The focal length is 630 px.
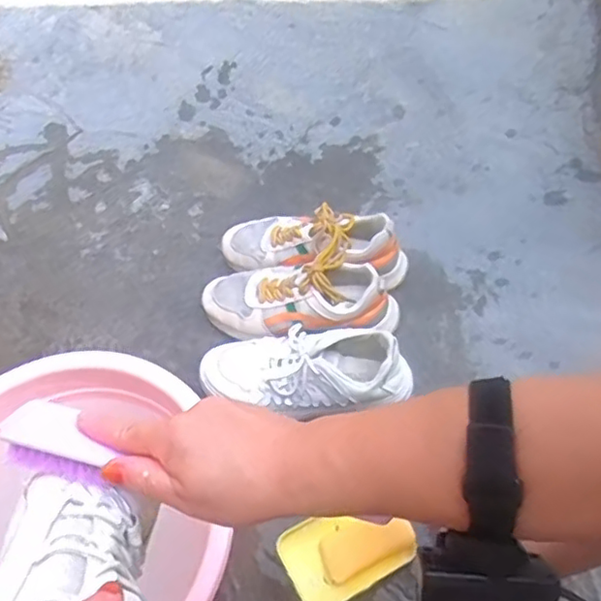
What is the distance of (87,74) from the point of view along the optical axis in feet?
3.76

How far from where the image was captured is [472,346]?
2.673 ft

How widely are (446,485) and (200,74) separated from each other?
0.98 m

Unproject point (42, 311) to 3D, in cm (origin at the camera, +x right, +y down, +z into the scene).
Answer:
(-36.3, 1.6, 89.3)

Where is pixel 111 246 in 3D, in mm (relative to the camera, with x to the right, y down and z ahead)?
(-278, -79, 935)

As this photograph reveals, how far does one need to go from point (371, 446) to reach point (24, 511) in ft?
0.74

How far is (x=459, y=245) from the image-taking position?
0.89 metres

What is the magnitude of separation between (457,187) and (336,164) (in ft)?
0.62

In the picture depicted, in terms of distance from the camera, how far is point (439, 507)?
317 millimetres

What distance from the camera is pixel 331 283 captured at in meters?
0.80

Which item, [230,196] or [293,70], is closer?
[230,196]

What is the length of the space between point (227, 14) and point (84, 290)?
0.64 meters

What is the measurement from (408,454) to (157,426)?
15.1cm

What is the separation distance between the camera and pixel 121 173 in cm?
101.2

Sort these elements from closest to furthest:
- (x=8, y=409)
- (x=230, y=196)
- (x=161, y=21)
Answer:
(x=8, y=409), (x=230, y=196), (x=161, y=21)

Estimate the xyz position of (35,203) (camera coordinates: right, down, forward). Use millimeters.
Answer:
(-414, -152, 991)

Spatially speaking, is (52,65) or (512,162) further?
(52,65)

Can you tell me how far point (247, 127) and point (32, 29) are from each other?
0.51m

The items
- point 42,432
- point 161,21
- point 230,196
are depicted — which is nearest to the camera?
point 42,432

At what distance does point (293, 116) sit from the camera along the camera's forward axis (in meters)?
1.06

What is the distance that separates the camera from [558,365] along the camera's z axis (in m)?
0.80

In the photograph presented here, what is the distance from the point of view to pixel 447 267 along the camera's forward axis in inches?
34.62
